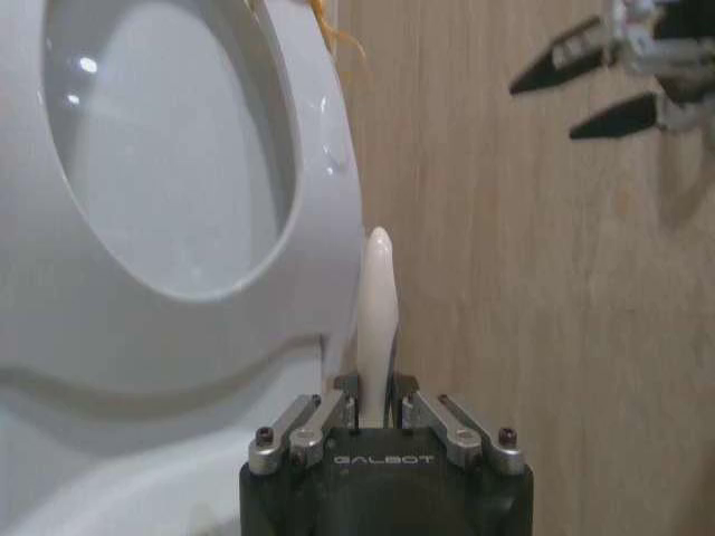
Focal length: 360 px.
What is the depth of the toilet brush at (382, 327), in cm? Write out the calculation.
Real size: about 2.1 cm
Opposite edges: (356, 326), (398, 328)
Size in the image = sqrt((398 - 356)^2 + (328 - 326)^2) = 42 px
Depth = focal length * real size / size in the image = 360 * 2.1 / 42 = 18.0 cm
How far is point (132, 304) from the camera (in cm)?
25.2
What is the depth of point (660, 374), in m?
0.478
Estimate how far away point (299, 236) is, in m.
0.354
